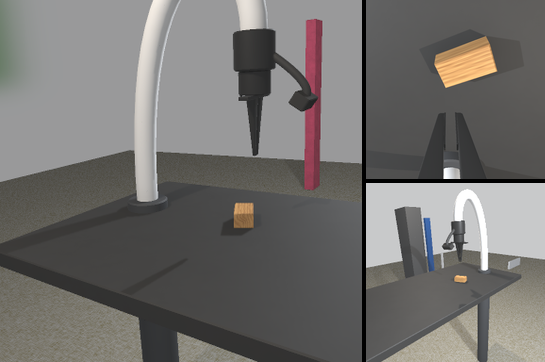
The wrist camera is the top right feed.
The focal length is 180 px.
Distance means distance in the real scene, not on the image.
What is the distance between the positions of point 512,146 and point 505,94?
123 millimetres

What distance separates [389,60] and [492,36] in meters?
0.135

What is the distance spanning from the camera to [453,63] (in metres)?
0.205

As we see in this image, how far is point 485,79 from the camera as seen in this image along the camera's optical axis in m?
0.252

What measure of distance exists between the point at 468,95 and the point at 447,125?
7.1 centimetres

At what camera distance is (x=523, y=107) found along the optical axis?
0.283m

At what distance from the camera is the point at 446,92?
26.4 cm

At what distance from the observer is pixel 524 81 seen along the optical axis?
0.256 m

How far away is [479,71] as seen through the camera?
0.212 metres

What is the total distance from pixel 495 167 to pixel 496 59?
0.804 ft

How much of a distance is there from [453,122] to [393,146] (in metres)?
0.130

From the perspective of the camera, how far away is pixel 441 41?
0.220 m

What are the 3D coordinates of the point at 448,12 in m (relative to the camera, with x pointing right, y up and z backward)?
(-0.008, 0.086, -0.201)

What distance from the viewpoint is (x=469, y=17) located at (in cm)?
20.5

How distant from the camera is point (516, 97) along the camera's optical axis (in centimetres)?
27.2

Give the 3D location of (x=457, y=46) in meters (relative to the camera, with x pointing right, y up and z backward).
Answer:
(0.002, 0.053, -0.223)

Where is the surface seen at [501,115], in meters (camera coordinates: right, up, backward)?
(0.073, -0.041, -0.291)
